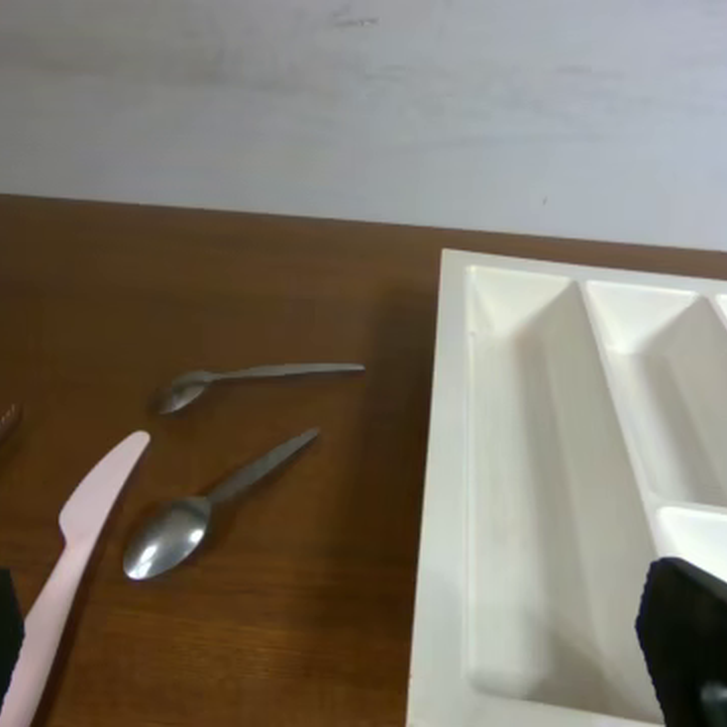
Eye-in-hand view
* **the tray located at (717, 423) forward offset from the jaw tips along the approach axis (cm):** 26
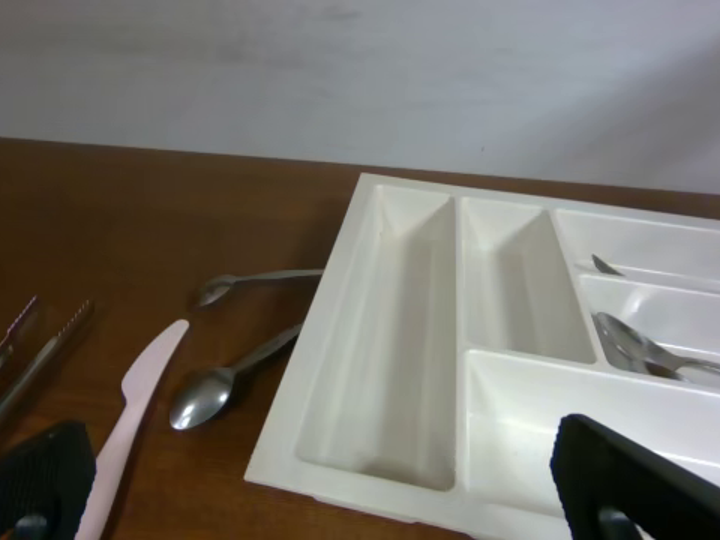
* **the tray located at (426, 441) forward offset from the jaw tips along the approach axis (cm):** 14
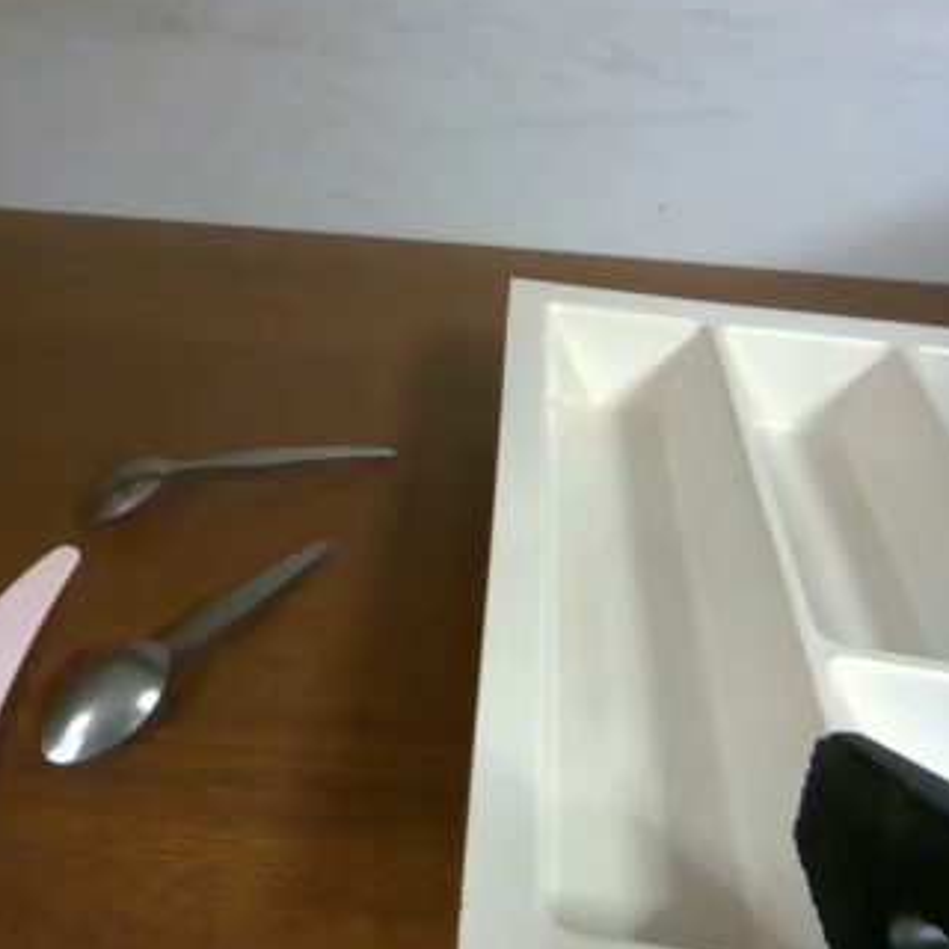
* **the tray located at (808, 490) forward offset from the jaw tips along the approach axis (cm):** 29
